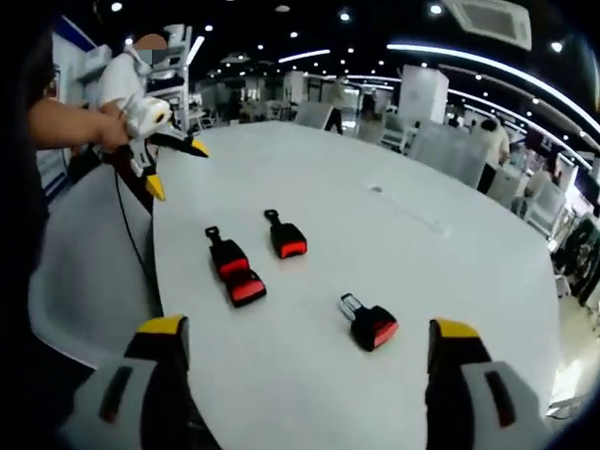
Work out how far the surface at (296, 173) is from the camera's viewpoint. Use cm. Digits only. 68.3
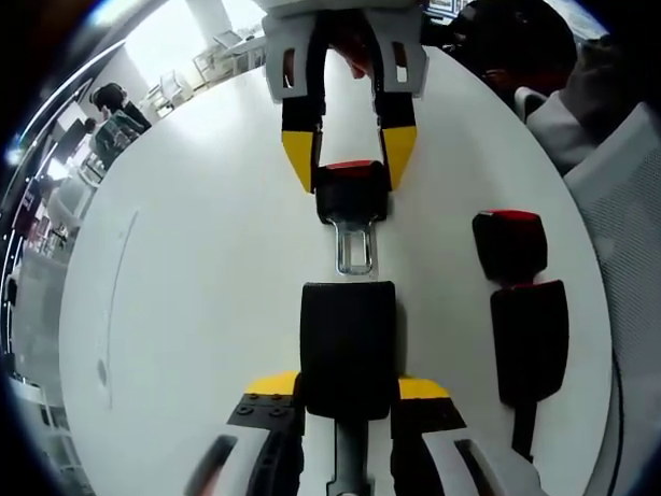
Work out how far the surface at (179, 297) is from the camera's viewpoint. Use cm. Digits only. 16.1
